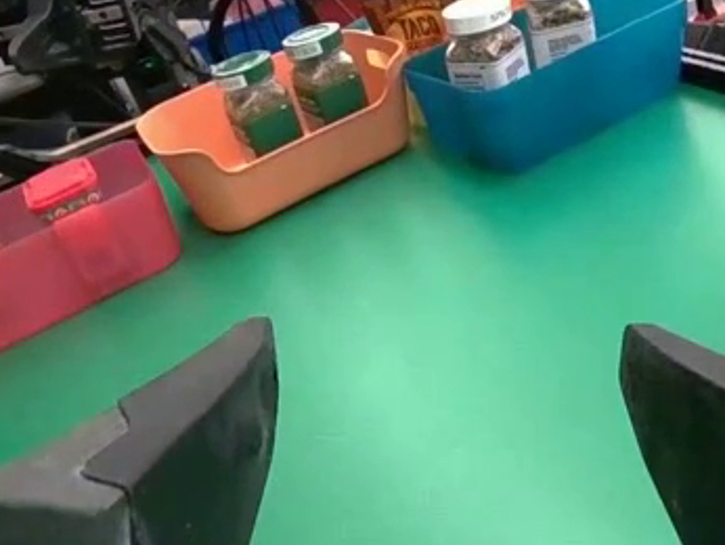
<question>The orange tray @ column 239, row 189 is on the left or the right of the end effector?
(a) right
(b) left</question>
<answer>(b) left</answer>
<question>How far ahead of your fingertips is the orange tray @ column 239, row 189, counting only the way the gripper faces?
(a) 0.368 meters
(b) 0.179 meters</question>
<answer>(a) 0.368 meters</answer>
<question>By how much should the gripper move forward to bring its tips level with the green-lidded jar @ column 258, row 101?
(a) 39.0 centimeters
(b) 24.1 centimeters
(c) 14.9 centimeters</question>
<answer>(a) 39.0 centimeters</answer>
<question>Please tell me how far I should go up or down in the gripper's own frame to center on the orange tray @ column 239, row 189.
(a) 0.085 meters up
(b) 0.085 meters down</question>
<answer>(b) 0.085 meters down</answer>
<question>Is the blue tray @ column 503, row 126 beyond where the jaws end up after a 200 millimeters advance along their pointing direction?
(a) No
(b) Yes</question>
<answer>(b) Yes</answer>
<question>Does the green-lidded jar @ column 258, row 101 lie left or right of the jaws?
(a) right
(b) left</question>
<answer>(b) left</answer>
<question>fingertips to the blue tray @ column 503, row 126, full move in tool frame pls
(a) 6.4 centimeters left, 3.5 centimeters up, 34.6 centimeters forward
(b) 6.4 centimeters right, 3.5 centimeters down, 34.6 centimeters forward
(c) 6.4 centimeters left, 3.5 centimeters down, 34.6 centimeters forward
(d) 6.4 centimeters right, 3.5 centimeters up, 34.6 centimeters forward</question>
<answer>(b) 6.4 centimeters right, 3.5 centimeters down, 34.6 centimeters forward</answer>
